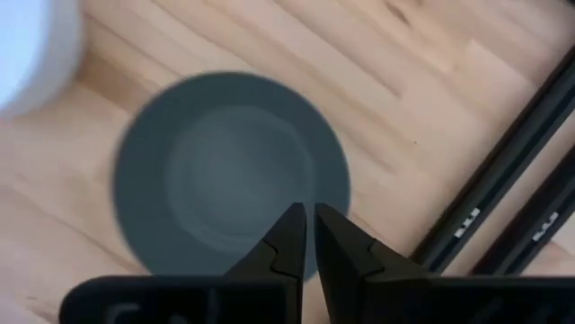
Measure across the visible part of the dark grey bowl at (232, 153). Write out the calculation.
Actual size ≈ 16.3 cm
Edges: (115, 171), (348, 177)
Apparent size = √((348 − 115)² + (177 − 171)²) = 233 px
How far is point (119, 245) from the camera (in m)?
0.260
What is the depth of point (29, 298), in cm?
26.6
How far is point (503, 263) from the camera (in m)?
0.253
